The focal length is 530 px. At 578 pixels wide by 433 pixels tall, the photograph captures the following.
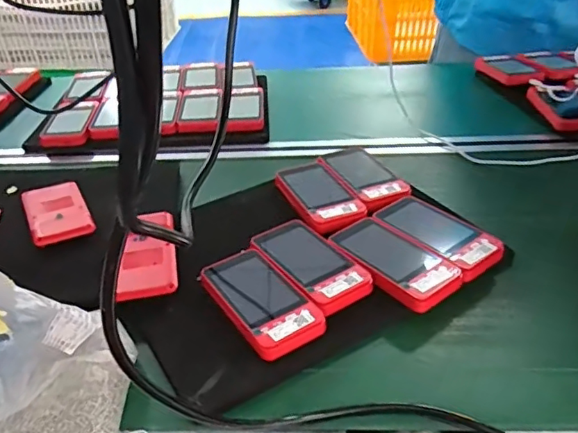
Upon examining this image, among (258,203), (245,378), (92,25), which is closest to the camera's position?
(245,378)

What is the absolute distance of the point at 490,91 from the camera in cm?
94.2

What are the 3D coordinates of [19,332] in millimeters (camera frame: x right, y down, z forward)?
(-174, 75, 334)

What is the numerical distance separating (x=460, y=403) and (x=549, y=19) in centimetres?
84.8

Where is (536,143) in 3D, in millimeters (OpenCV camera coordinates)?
(346, -103, 767)

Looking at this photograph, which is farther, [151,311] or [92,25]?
[92,25]

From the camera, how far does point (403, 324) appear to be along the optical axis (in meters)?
0.470

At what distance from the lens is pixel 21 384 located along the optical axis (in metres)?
0.351

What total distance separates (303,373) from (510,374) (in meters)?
0.165

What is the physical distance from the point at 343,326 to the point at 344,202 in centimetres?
16.3

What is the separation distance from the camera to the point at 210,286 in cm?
48.6

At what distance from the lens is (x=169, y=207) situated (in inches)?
23.62

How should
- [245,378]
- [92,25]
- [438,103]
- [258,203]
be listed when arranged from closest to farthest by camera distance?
[245,378] < [258,203] < [438,103] < [92,25]

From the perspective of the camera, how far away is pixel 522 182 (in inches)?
24.53

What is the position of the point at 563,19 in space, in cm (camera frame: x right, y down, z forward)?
(49.1, -35.4, 98.7)

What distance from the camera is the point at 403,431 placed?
0.395 metres

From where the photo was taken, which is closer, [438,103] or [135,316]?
[135,316]

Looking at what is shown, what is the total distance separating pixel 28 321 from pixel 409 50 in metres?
1.549

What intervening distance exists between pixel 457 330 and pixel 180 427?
9.68 inches

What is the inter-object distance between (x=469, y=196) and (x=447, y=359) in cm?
26.0

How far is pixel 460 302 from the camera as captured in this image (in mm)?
498

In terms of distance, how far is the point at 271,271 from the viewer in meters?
0.488
